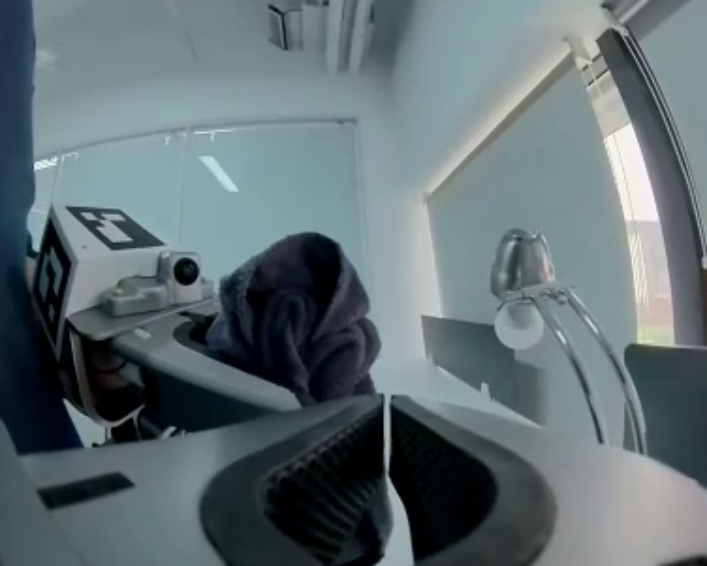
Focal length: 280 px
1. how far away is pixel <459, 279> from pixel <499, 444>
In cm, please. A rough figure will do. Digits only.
143
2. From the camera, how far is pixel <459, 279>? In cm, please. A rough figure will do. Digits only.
140
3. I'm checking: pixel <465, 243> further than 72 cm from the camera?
yep
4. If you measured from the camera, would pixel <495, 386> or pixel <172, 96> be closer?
pixel <495, 386>
